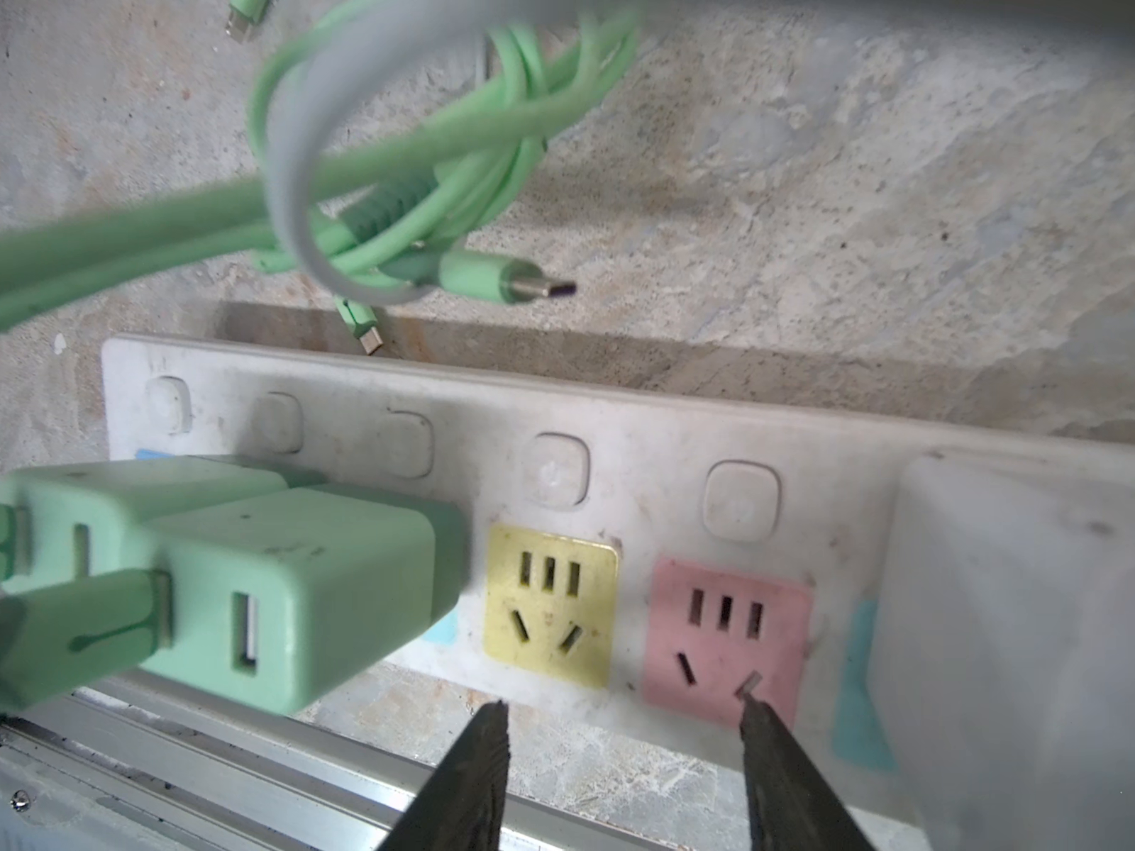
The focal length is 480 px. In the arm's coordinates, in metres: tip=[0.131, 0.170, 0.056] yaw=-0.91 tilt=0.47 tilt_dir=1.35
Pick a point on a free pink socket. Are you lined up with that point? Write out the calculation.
Free pink socket: at (726, 641)
Spot straight below the gripper: (641, 679)
Error right in the picture ≈ 0.019 m
Error up in the picture ≈ 0.012 m
Picture right, in the arm's axes = (cos(yaw), sin(yaw)) = (cos(-0.91), sin(-0.91)) = (0.614, -0.790)
Picture up, in the arm's axes = (-sin(yaw), cos(yaw)) = (0.790, 0.614)
Move = error right × picture right + error up × picture up = 0.019 × (0.614, -0.790) + 0.012 × (0.790, 0.614) = (0.021, -0.008) m
New position = tip + move = (0.131, 0.170) + (0.021, -0.008) = (0.152, 0.162) m
Distance to move = √(0.021² + (-0.008)²) = 0.022 m
Lined up (within 0.02 m)? 0.022 ≥ 0.02, so no
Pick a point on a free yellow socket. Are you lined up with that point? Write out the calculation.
Free yellow socket: at (550, 616)
Spot straight below the gripper: (641, 679)
Error right in the picture ≈ -0.024 m
Error up in the picture ≈ 0.012 m
Picture right, in the arm's axes = (cos(yaw), sin(yaw)) = (cos(-0.91), sin(-0.91)) = (0.614, -0.790)
Picture up, in the arm's axes = (-sin(yaw), cos(yaw)) = (0.790, 0.614)
Move = error right × picture right + error up × picture up = -0.024 × (0.614, -0.790) + 0.012 × (0.790, 0.614) = (-0.005, 0.026) m
New position = tip + move = (0.131, 0.170) + (-0.005, 0.026) = (0.126, 0.196) m
Distance to move = √((-0.005)² + 0.026²) = 0.026 m
Lined up (within 0.02 m)? 0.026 ≥ 0.02, so no
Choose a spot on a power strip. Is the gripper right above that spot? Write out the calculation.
Power strip: at (630, 442)
Spot straight below the gripper: (641, 679)
Error right in the picture ≈ -0.003 m
Error up in the picture ≈ 0.052 m
Picture right, in the arm's axes = (cos(yaw), sin(yaw)) = (cos(-0.91), sin(-0.91)) = (0.614, -0.790)
Picture up, in the arm's axes = (-sin(yaw), cos(yaw)) = (0.790, 0.614)
Move = error right × picture right + error up × picture up = -0.003 × (0.614, -0.790) + 0.052 × (0.790, 0.614) = (0.039, 0.034) m
New position = tip + move = (0.131, 0.170) + (0.039, 0.034) = (0.170, 0.204) m
Distance to move = √(0.039² + 0.034²) = 0.052 m
Lined up (within 0.02 m)? 0.052 ≥ 0.02, so no
